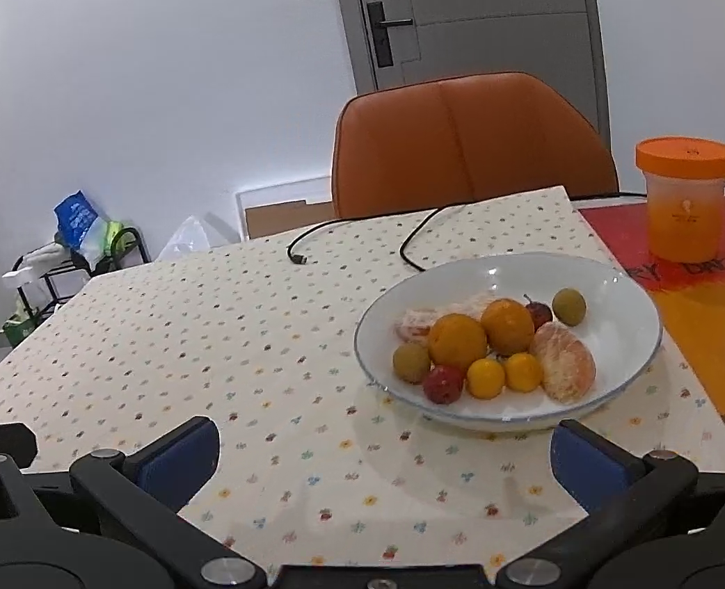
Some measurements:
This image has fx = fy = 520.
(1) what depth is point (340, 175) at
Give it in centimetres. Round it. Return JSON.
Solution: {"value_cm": 73}
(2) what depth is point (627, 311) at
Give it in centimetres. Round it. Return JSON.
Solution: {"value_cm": 33}
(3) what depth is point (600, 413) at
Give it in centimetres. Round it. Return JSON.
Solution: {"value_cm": 29}
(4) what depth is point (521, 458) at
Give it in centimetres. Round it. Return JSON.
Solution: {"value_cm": 27}
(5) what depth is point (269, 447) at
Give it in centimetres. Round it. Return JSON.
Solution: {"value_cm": 32}
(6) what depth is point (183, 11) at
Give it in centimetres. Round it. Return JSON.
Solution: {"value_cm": 163}
